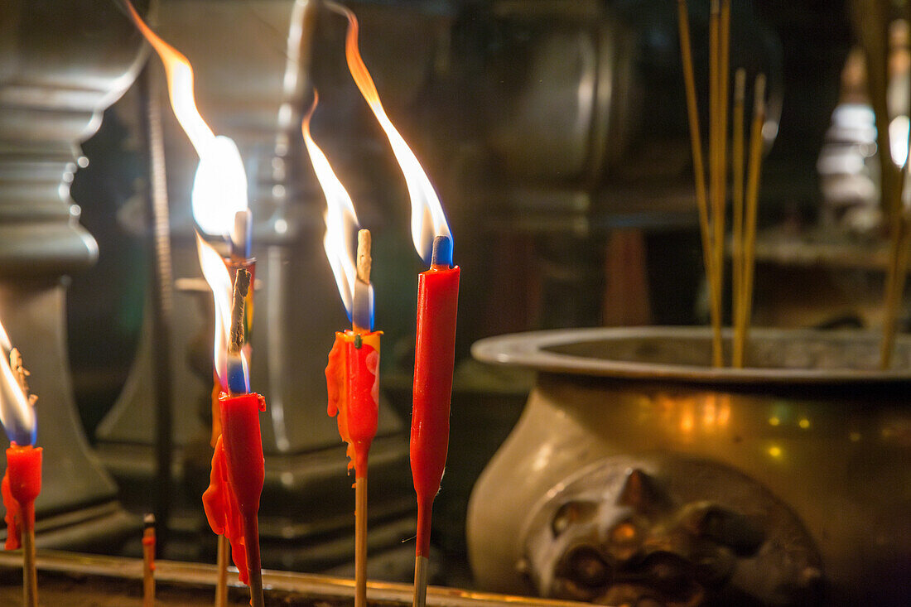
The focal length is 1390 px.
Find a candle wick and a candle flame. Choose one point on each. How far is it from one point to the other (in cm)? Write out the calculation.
Candle wick: pixel (238, 310), depth: about 40.9 cm
Candle flame: pixel (335, 219), depth: about 52.0 cm
Gap across the image: about 3.9 cm
Depth gap = 52.0 - 40.9 = 11.1 cm
Distance = sqrt(gap across the image^2 + depth gap^2) = sqrt(3.9^2 + 11.1^2) = 11.8 cm
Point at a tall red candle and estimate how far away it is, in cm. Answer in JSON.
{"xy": [433, 387], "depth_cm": 43.7}
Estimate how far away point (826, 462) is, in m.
0.72
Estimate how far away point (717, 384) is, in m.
0.73
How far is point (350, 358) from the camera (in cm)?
46.3
